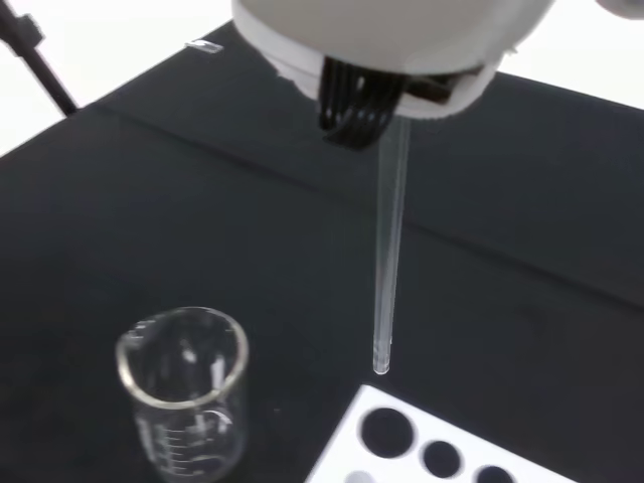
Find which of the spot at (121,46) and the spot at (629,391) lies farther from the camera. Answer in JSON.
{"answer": "spot at (121,46)"}
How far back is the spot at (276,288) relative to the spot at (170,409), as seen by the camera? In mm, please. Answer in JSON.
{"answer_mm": 190}
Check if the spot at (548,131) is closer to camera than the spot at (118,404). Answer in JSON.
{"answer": false}
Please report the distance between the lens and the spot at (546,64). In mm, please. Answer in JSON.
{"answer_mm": 811}
